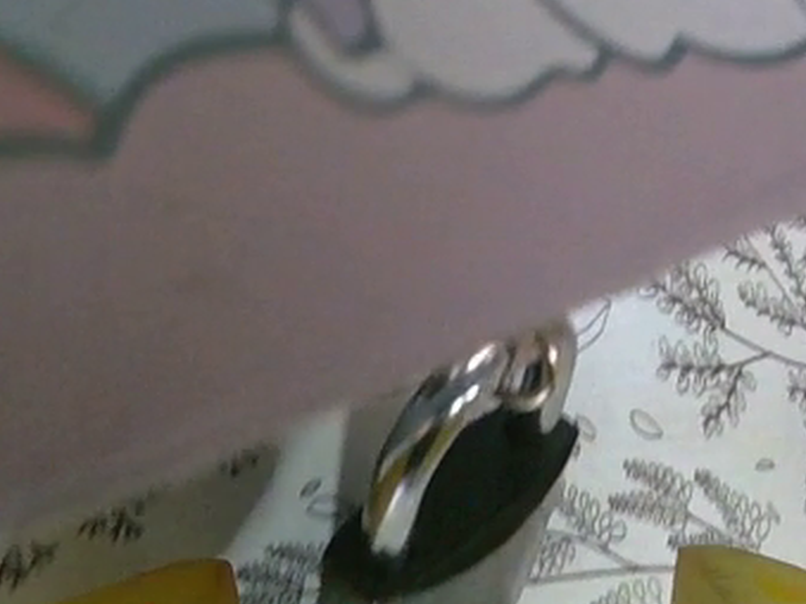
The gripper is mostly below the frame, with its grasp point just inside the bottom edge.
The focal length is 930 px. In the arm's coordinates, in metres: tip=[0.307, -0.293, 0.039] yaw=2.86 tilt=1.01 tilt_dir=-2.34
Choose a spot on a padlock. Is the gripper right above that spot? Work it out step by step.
Padlock: pixel (467, 486)
Where the gripper would land: (456, 599)
Error right in the image ≈ -0.002 m
Error up in the image ≈ 0.011 m
Image right, in the arm's axes = (cos(yaw), sin(yaw)) = (cos(2.86), sin(2.86)) = (-0.961, 0.278)
Image up, in the arm's axes = (-sin(yaw), cos(yaw)) = (-0.278, -0.961)
Move = error right × image right + error up × image up = -0.002 × (-0.961, 0.278) + 0.011 × (-0.278, -0.961) = (-0.001, -0.011) m
Target = tip + move = (0.307, -0.293) + (-0.001, -0.011) = (0.306, -0.304) m
Distance to move = √((-0.001)² + (-0.011)²) = 0.011 m
Lined up (within 0.02 m)? 0.011 < 0.02, so yes
